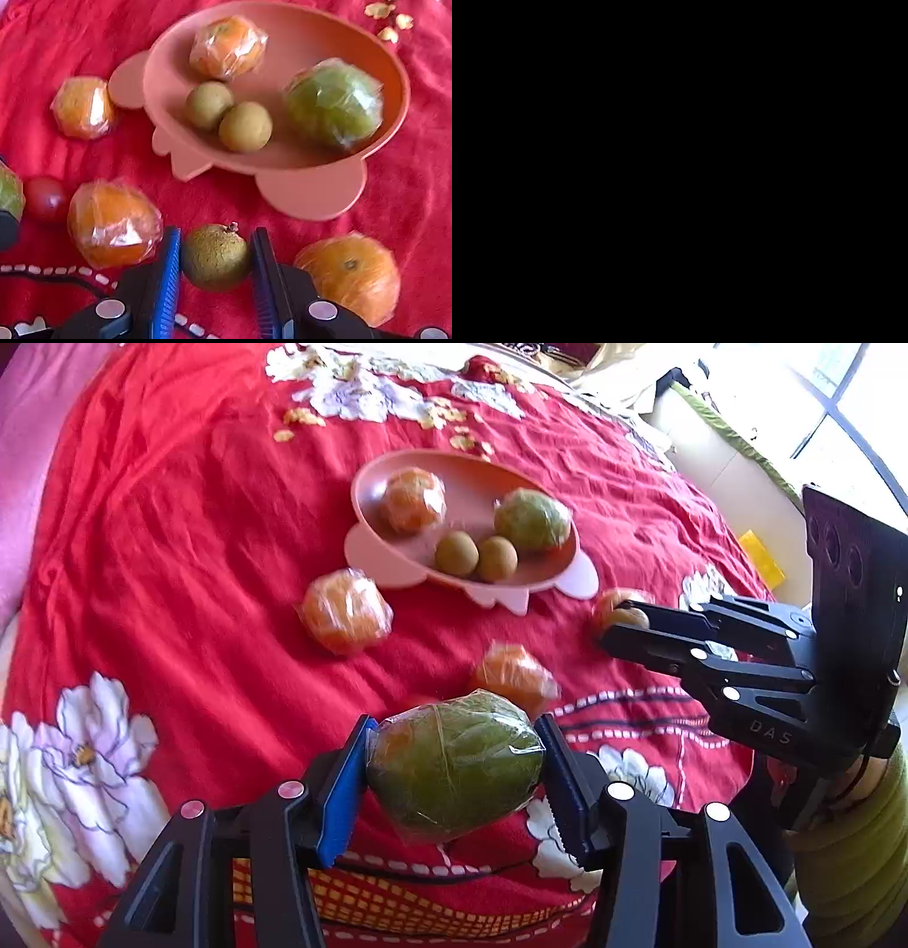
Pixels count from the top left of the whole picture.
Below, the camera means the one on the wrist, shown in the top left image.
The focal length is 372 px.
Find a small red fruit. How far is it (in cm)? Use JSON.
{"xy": [46, 199], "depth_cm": 17.8}
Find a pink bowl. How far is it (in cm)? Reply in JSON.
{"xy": [392, 68], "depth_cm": 18.9}
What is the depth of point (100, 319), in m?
0.075
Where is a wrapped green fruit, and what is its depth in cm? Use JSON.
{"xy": [335, 103], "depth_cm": 16.2}
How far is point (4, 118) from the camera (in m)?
0.226
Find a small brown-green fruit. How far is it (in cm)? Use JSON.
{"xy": [216, 255], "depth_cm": 10.9}
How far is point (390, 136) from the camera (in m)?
0.159
